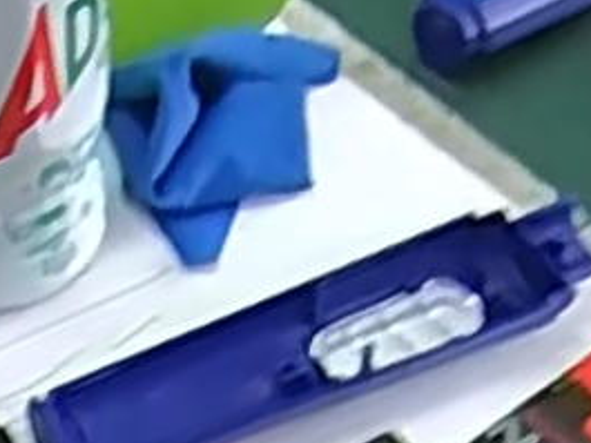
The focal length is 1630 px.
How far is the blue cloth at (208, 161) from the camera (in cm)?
51.2
